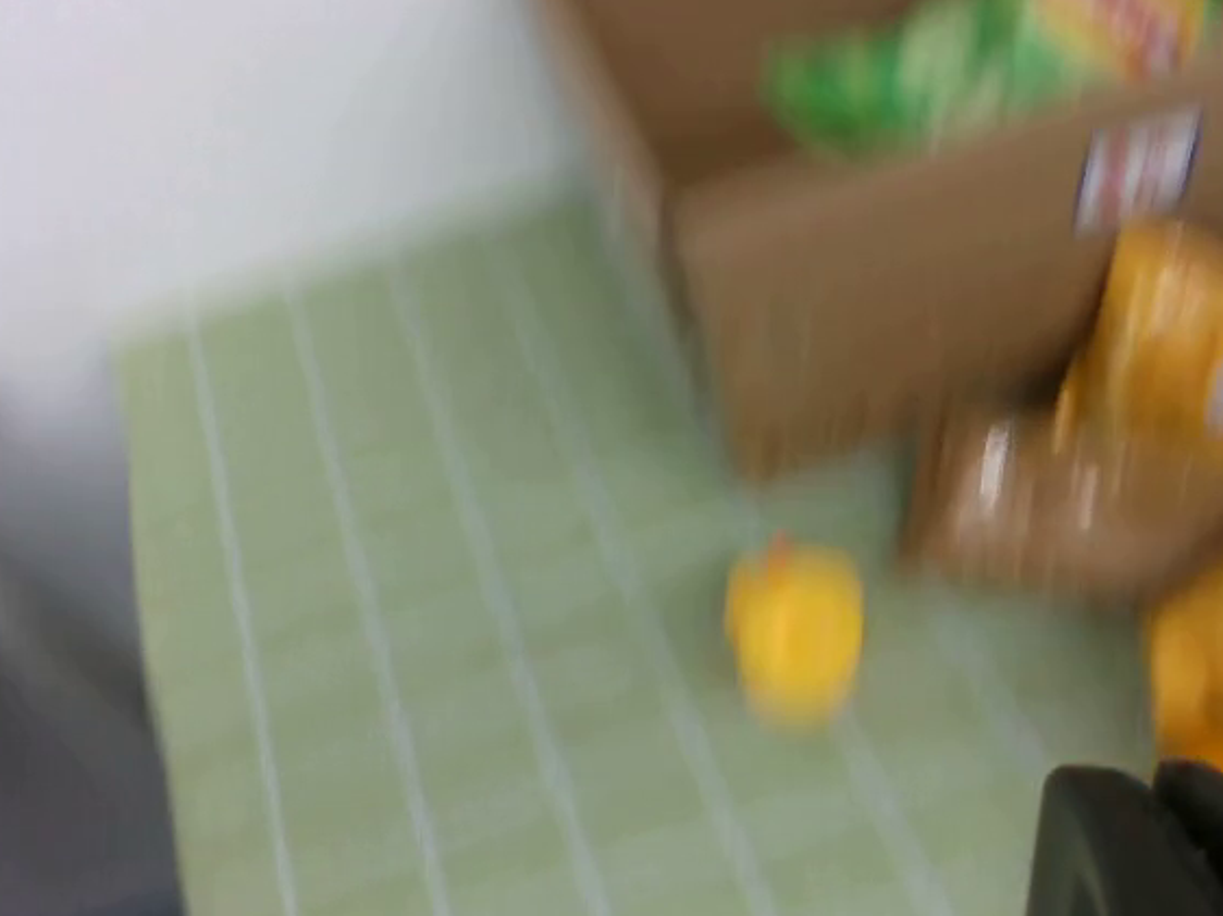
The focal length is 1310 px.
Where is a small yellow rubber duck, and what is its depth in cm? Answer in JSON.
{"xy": [795, 608], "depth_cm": 41.7}
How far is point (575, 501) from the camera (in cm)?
50.3
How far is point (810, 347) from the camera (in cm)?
41.9
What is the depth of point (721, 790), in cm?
42.5
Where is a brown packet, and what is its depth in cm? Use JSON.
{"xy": [1091, 516], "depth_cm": 42.2}
